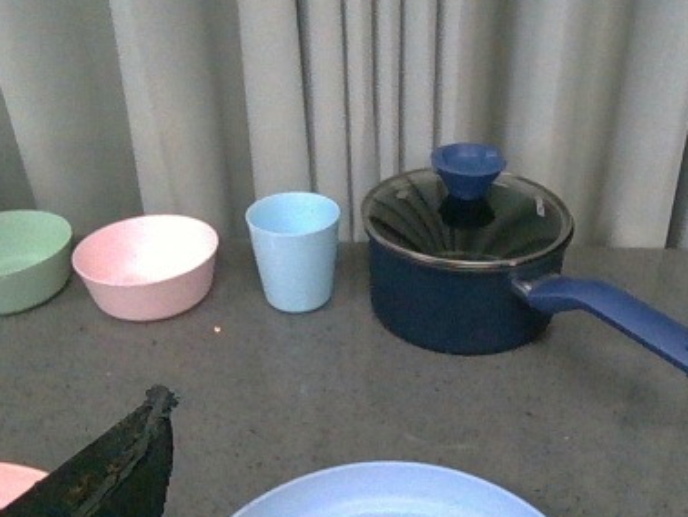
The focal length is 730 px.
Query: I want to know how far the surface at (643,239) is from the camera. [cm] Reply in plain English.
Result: The surface at (643,239) has a depth from the camera of 72 cm.
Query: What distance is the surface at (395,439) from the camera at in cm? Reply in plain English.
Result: Measured from the camera, the surface at (395,439) is 49 cm away.
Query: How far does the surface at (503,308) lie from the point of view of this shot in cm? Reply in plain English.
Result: The z-distance from the camera to the surface at (503,308) is 54 cm.
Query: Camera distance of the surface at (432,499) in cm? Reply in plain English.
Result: The surface at (432,499) sits 42 cm from the camera.
